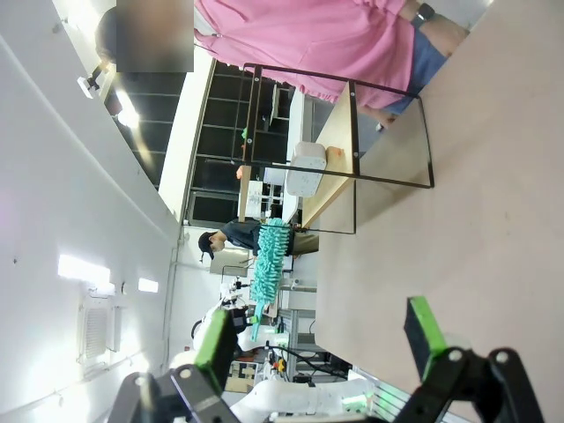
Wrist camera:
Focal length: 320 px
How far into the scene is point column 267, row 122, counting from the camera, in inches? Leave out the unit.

175.3

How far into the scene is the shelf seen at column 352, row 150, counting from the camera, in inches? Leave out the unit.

19.6

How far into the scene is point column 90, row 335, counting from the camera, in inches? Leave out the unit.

99.7

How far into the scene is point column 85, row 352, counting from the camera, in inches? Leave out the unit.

94.1

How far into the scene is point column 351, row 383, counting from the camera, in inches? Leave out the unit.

36.7

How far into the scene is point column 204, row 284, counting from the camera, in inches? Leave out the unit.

198.1

